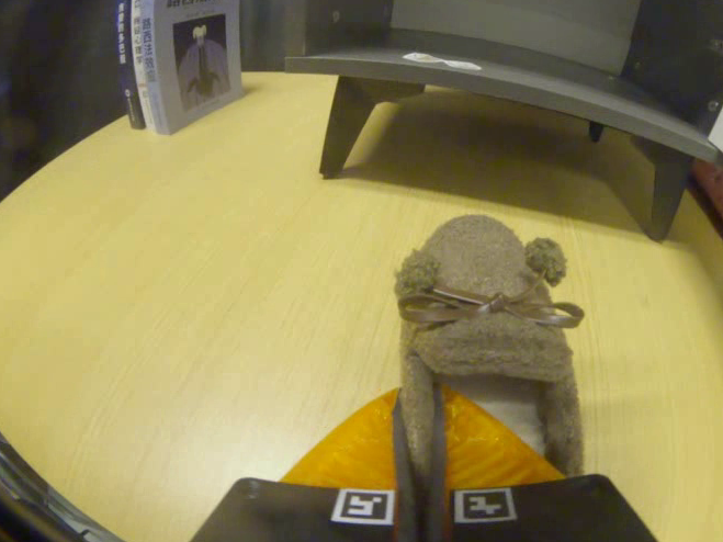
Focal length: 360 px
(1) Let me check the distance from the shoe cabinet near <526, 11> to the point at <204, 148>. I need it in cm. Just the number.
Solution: 46.2
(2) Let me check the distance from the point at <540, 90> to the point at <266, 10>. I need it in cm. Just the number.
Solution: 80.8
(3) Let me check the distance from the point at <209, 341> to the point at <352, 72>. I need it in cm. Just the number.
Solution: 22.0
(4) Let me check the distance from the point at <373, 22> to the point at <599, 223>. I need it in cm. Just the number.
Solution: 33.3
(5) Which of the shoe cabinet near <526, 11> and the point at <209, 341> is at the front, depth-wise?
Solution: point at <209, 341>
